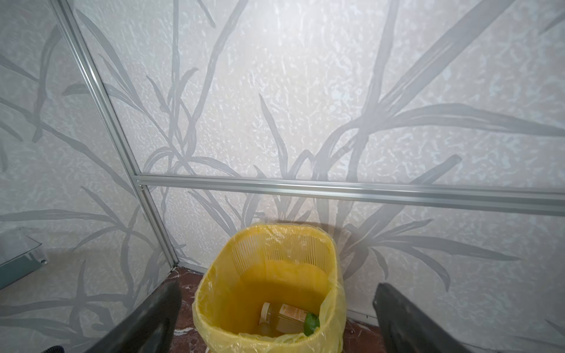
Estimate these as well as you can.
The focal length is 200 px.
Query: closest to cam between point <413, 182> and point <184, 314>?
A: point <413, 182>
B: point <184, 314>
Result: A
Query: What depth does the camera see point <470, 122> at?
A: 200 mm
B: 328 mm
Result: B
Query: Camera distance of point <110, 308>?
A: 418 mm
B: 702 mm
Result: B
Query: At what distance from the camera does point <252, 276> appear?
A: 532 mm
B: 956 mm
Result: A
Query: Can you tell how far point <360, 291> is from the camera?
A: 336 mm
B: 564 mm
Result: B
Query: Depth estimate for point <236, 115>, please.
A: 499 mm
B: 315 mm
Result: A
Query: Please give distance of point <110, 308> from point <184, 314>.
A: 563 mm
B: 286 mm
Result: B
